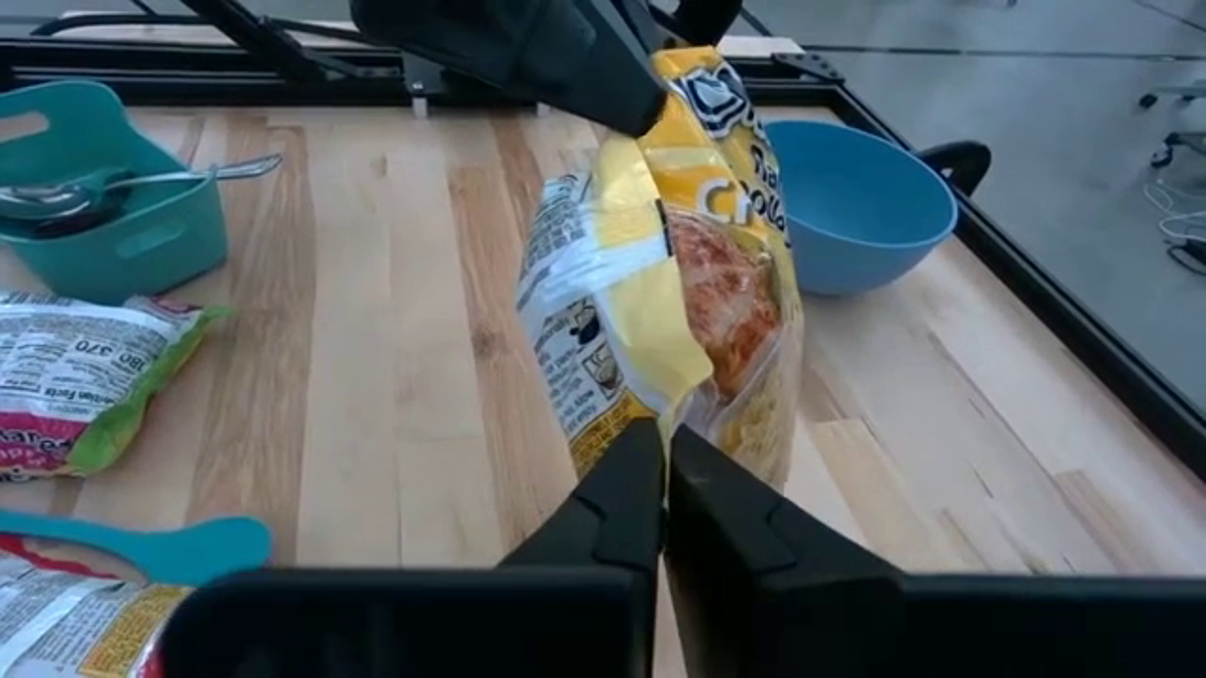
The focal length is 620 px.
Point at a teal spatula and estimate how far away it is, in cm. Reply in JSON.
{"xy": [185, 556], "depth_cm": 24.7}
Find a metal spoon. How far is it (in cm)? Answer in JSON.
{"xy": [51, 200], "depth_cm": 36.3}
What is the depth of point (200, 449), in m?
0.291
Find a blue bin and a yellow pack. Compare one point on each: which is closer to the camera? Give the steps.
Blue bin: pixel (869, 200), depth ≈ 45.2 cm
Yellow pack: pixel (660, 298), depth ≈ 12.3 cm
Depths: 12.3 < 45.2
Answer: yellow pack
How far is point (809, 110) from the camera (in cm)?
63.3
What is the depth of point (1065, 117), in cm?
303.2
